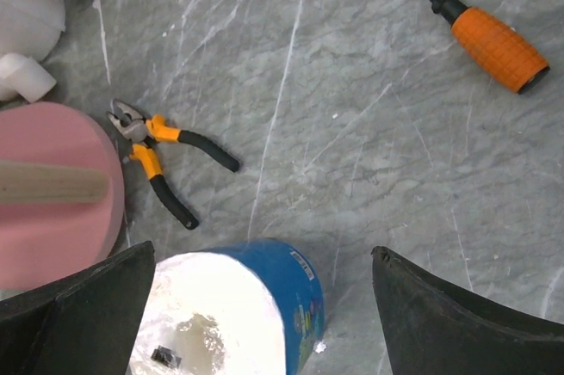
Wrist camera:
> Do you know how far the fingertips are from the plain white roll at [205, 288]? Tell me briefly.
7.7cm from the fingertips.
> Where's the orange-handled screwdriver at [494, 45] relative to the claw, left or right? Tell me briefly.
right
> How far ahead, along the approach direction, is the orange-handled screwdriver at [494, 45] from the gripper fingers? Tell me briefly.
Still 14.6cm.
